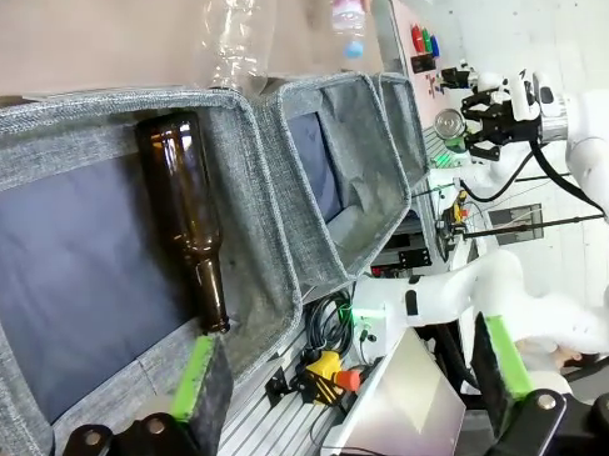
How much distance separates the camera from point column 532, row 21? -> about 2.624 m
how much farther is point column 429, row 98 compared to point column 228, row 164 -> about 1.709 m
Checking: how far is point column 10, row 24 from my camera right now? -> about 0.257 m
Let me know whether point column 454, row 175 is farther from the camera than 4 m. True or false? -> false
